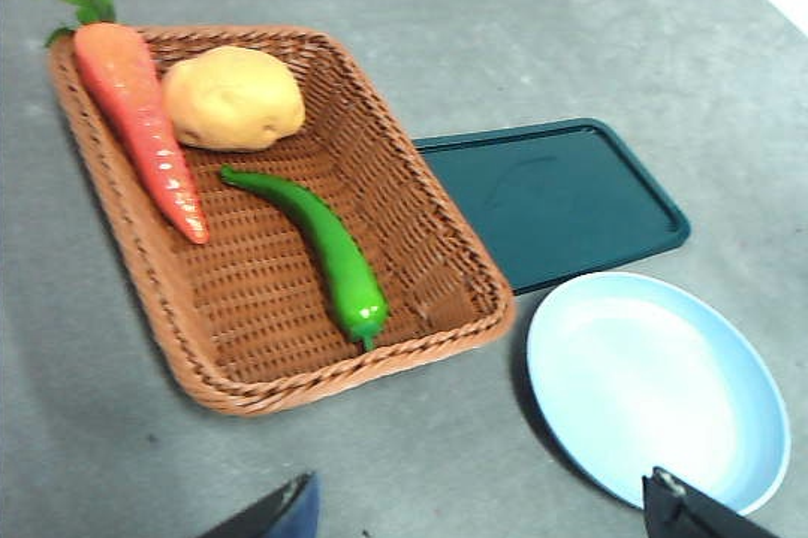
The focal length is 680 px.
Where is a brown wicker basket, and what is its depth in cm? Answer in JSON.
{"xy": [445, 250], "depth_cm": 43.6}
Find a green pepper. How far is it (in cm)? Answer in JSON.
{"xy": [320, 247], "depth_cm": 41.8}
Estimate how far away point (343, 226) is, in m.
0.471
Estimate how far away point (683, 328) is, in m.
0.535
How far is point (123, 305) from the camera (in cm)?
39.6
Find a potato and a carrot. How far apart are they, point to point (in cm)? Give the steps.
Potato: at (231, 97), depth ≈ 42.9 cm
Carrot: at (141, 121), depth ≈ 39.9 cm
Difference across the image ≈ 4.8 cm
Depth difference = 42.9 - 39.9 = 3.0 cm
Distance = √(difference across the image² + depth difference²) = √(4.8² + 3.0²) = 5.7 cm
